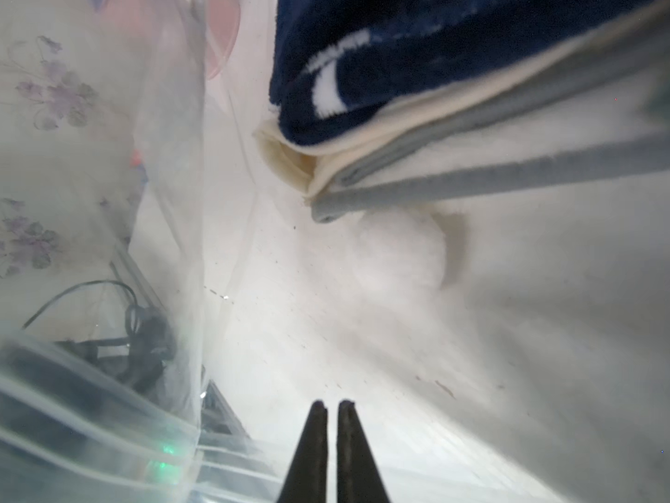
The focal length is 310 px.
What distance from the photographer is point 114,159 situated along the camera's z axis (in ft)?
1.59

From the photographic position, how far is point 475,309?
0.14 meters

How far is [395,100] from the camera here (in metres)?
0.11

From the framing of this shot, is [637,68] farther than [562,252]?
No

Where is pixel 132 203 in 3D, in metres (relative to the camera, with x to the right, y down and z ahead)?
(-0.350, -0.078, 0.523)

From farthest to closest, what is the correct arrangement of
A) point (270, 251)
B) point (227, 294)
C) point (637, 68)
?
point (227, 294) → point (270, 251) → point (637, 68)

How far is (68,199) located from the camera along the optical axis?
46.3cm

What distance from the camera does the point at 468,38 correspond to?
0.293 ft

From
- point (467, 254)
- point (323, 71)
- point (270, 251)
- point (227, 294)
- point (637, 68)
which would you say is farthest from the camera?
point (227, 294)

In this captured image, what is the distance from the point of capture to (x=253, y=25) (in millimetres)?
308

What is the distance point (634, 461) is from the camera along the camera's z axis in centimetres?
11.0

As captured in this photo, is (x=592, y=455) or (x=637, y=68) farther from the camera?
(x=592, y=455)

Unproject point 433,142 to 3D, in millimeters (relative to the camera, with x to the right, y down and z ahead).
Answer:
(37, -38, 117)

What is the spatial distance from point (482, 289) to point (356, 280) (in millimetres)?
68

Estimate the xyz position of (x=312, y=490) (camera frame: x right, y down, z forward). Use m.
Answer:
(-0.004, 0.043, 0.062)

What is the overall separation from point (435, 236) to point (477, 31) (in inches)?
3.34

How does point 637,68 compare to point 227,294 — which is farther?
point 227,294

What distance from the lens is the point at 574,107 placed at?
90 mm

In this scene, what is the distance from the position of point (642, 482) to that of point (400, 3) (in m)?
0.17

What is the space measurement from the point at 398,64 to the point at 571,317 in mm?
109

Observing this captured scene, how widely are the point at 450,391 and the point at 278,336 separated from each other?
0.401ft

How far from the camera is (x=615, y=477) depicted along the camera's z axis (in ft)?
0.37
